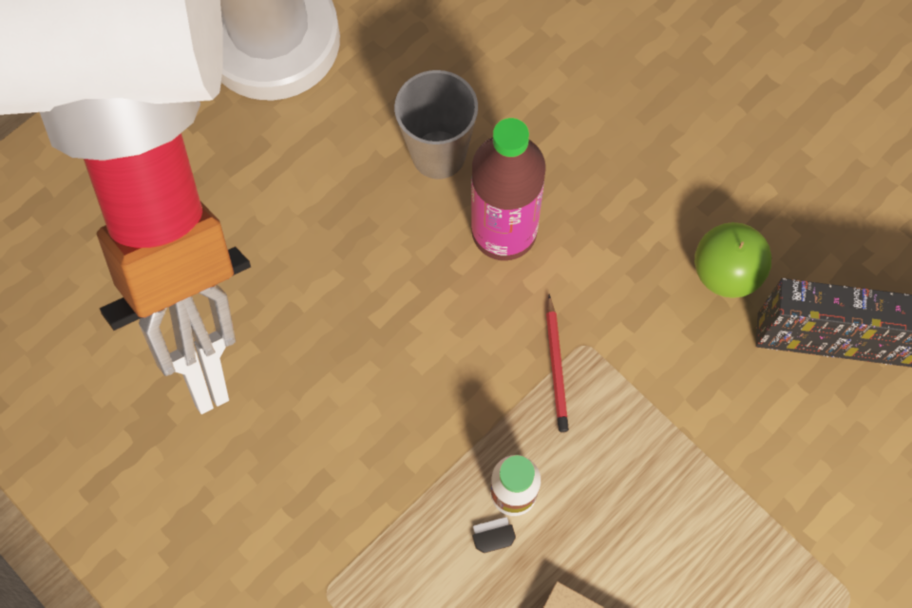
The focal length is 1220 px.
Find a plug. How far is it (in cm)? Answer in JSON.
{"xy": [493, 535], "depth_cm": 111.2}
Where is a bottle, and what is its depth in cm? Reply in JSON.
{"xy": [515, 484], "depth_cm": 104.5}
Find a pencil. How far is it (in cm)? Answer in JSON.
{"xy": [557, 368], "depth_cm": 116.4}
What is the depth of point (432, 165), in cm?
120.3
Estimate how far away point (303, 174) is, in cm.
124.5
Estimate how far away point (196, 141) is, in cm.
125.9
